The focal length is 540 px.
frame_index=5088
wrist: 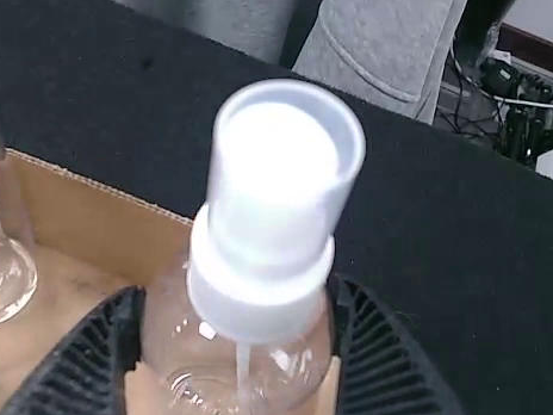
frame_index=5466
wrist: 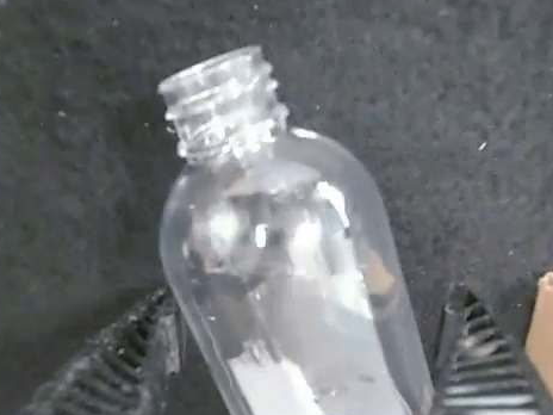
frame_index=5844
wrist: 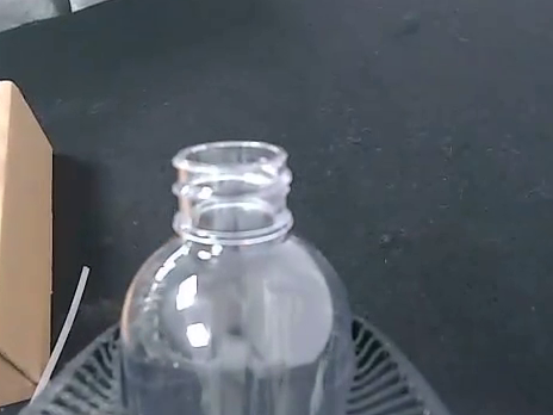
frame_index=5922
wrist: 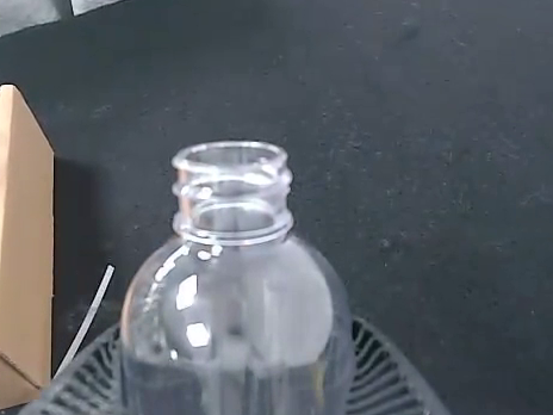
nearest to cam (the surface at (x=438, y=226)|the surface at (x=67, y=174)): The surface at (x=438, y=226)
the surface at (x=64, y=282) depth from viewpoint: 10 in
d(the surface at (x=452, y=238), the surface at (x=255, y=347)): 6 in
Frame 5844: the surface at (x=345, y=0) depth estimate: 13 in
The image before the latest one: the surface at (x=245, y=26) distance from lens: 13 in
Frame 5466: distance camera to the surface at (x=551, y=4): 5 in
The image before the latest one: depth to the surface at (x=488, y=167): 10 in
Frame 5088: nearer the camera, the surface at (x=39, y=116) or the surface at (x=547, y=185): The surface at (x=39, y=116)
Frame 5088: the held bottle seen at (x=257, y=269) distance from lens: 4 in
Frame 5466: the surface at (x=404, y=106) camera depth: 5 in
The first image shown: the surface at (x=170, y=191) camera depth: 9 in
